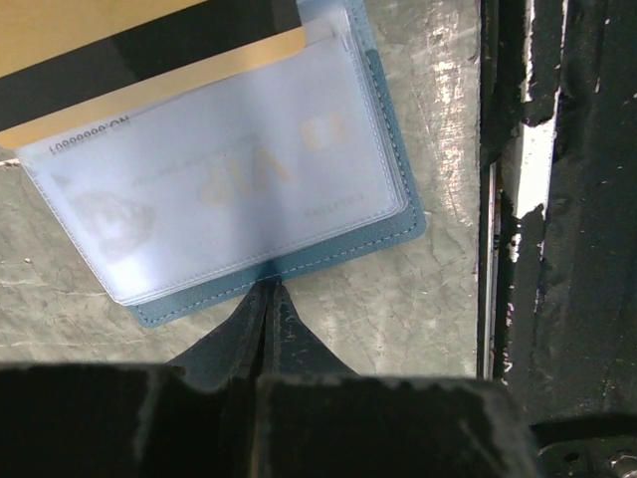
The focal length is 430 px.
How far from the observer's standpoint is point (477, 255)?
149 mm

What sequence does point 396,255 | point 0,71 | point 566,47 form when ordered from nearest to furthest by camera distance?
point 0,71 → point 566,47 → point 396,255

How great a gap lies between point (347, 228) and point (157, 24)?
7.5 centimetres

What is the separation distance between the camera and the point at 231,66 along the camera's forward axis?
105 millimetres

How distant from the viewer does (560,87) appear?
0.122 m

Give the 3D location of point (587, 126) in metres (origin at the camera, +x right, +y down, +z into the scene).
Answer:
(0.077, -0.032, 0.128)

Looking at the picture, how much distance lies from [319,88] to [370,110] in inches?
0.61

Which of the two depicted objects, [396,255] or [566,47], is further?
[396,255]

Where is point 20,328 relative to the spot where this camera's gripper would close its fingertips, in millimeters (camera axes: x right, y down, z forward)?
(-96, 15, 6)

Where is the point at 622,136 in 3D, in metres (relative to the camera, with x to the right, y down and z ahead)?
(0.088, -0.030, 0.130)

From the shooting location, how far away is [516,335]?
16.4 centimetres

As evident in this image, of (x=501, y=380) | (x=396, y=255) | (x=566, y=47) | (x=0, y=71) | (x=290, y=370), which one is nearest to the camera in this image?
(x=290, y=370)

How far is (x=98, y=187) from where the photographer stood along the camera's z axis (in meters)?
0.118

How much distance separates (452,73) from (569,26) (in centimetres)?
3.0

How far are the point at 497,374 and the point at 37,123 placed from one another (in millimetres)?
180

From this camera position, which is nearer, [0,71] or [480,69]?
[0,71]

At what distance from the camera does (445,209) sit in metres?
0.139

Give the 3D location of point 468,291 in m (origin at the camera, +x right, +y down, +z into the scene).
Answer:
(0.053, 0.018, 0.155)

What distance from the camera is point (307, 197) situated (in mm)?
126

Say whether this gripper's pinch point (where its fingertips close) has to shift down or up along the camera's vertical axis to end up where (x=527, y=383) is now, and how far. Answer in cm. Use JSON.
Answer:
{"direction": "down", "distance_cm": 4.0}

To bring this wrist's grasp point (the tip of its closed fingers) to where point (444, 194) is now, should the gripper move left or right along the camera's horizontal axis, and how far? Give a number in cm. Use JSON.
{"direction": "right", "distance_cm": 5.6}

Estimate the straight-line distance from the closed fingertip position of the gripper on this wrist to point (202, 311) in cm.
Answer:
2.7

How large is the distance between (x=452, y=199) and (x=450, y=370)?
0.245 feet

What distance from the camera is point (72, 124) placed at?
0.109m

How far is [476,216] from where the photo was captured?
14.1cm

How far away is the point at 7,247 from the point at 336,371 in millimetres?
126

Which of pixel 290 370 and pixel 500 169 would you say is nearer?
pixel 290 370
